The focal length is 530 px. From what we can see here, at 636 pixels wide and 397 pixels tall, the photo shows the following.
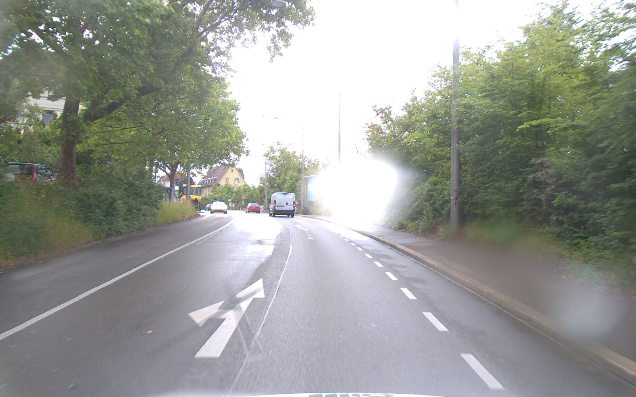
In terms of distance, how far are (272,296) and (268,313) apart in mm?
1103

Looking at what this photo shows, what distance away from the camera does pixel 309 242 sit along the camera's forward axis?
18.4 meters

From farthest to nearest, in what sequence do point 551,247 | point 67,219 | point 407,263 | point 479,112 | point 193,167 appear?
1. point 193,167
2. point 67,219
3. point 479,112
4. point 407,263
5. point 551,247

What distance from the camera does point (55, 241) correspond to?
15.0 metres

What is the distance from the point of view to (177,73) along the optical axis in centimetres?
2261

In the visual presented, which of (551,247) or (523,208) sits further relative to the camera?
(523,208)

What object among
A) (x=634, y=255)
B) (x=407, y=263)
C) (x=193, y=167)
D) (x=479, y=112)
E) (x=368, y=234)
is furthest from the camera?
(x=193, y=167)

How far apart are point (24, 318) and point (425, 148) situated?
18.9 meters

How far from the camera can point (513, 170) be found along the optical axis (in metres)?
15.7

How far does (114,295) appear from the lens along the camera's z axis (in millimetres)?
8281

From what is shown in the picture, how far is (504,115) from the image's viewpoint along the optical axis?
1396 centimetres

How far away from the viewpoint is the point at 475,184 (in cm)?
1692

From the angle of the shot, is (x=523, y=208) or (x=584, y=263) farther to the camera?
(x=523, y=208)

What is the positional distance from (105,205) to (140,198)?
397 cm

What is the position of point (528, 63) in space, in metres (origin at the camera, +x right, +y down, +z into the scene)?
(5.09, -3.13, 13.27)

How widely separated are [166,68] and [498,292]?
16544 millimetres

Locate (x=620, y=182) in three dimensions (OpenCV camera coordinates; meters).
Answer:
(4.93, -0.21, 8.87)

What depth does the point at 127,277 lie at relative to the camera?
10.2 meters

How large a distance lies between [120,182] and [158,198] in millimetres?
3710

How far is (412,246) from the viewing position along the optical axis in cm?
1588

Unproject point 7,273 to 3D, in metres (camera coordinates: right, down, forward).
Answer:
(-6.68, 1.59, 11.30)

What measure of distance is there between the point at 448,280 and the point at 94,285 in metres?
6.46

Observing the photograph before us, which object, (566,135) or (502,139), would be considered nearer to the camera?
(566,135)
